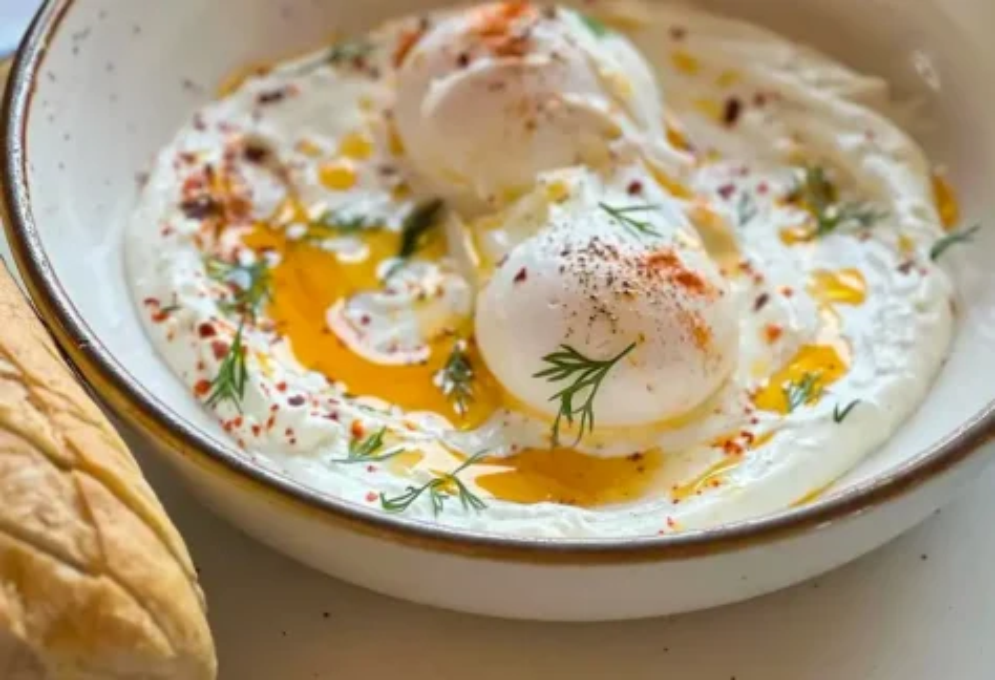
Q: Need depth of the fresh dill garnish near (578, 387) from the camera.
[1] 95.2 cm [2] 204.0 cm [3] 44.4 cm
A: 3
